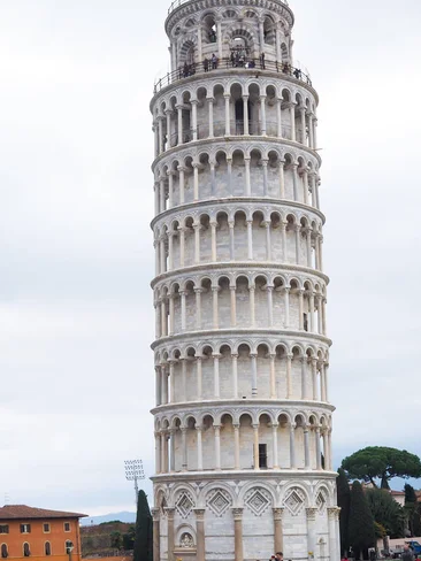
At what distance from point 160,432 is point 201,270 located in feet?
35.4

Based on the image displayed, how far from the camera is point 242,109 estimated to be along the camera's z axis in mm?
65305

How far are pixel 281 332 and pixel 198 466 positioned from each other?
380 inches

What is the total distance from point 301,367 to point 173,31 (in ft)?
85.5

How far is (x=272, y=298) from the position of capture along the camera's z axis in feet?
201

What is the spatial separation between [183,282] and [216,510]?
1441cm

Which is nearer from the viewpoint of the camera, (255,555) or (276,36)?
(255,555)

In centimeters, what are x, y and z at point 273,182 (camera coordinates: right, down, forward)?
(405, -636, 6326)

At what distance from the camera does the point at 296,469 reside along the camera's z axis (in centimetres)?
5927

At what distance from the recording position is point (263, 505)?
5834 cm

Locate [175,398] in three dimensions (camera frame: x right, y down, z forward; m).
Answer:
(-2.24, 7.52, 62.07)

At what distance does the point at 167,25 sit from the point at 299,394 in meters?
28.5

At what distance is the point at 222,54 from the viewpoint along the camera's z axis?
6599 centimetres

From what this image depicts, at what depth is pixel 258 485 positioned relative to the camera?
192ft

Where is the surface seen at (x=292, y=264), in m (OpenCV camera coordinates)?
(5.21, -0.98, 61.88)

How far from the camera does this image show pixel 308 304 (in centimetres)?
6362

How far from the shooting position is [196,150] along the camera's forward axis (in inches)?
2507

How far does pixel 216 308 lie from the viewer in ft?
200

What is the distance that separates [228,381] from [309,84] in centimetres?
2220
